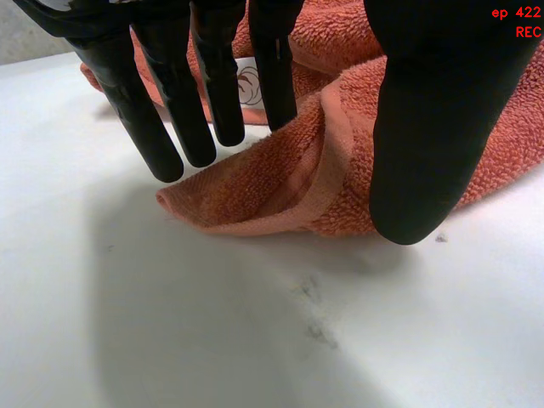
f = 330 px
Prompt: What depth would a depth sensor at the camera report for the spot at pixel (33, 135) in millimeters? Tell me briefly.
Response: Looks like 279 millimeters.

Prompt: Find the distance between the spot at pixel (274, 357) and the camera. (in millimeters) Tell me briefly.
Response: 136 millimeters, roughly.

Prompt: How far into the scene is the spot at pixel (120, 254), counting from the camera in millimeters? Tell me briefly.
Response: Its depth is about 181 millimeters.

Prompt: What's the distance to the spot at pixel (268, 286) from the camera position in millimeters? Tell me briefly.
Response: The depth is 161 millimeters.

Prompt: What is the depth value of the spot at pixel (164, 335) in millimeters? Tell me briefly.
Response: Depth: 146 millimeters.

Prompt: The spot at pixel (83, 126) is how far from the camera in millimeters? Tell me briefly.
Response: Somewhere near 291 millimeters.

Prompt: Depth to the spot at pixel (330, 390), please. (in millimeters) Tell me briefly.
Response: About 126 millimeters from the camera.

